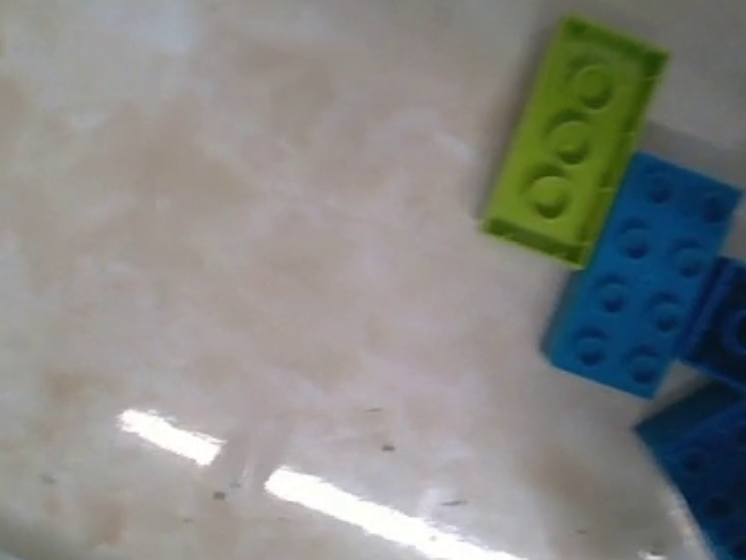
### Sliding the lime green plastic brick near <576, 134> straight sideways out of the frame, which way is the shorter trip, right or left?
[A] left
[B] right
B

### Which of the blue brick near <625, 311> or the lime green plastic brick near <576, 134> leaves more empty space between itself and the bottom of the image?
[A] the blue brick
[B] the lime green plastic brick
B

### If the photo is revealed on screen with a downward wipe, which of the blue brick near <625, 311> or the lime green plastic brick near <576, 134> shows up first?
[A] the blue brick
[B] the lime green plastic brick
B

